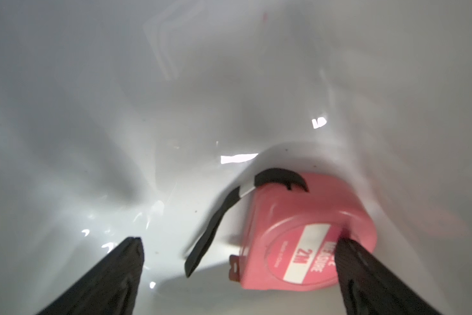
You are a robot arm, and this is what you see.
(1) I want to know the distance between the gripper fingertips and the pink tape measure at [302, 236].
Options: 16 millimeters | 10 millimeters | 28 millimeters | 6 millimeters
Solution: 28 millimeters
